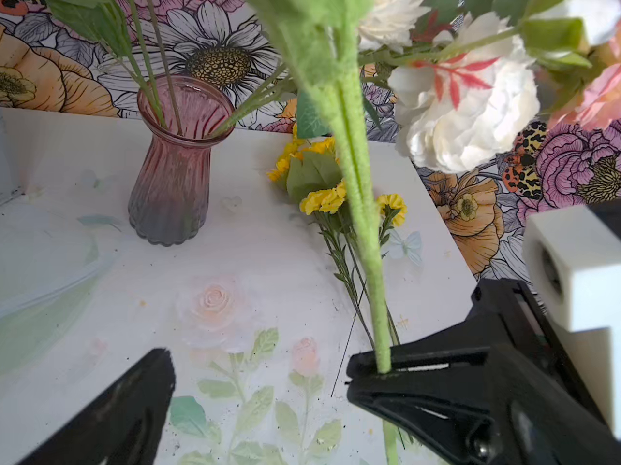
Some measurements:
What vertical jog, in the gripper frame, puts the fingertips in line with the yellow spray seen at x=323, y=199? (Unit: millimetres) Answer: Down 179 mm.
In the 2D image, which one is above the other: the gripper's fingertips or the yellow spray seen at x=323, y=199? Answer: The yellow spray seen at x=323, y=199.
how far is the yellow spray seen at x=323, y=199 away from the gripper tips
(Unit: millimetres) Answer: 449 mm.
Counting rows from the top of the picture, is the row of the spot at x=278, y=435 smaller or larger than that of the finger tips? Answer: Larger.
